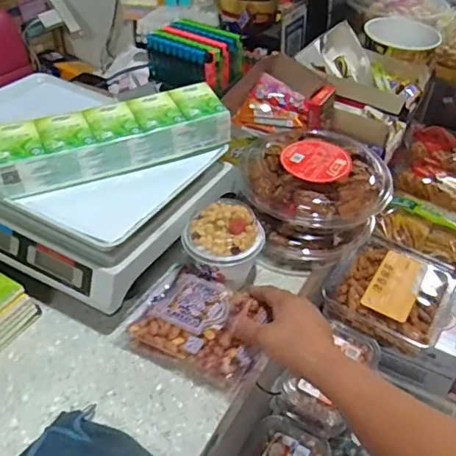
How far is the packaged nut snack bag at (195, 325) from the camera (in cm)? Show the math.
Endpoints: (137, 306), (259, 361)
Physical size ≈ 14.7 cm
Apparent size = √((259 - 137)² + (361 - 306)²) = 134 px
Focal length ≈ 520 px
Distance from the camera = focal length · physical size / apparent size = 520 · 14.7 / 134 = 57.0 cm
